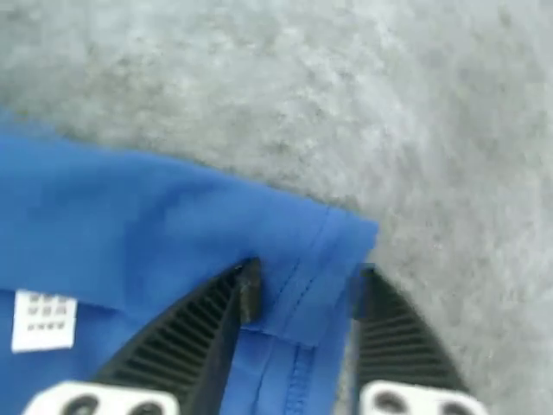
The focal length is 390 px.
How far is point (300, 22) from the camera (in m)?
0.11
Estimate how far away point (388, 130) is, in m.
0.12
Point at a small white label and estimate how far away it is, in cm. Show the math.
Pixel: (42, 322)
Endpoints: (42, 351), (46, 294)
Span in the image = sqrt((46 - 42)^2 + (351 - 294)^2) = 57 px
Real span ≈ 1.5 cm
Depth = focal length * real span / span in the image = 390 * 1.5 / 57 = 10.3 cm
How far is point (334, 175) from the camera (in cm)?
12.2
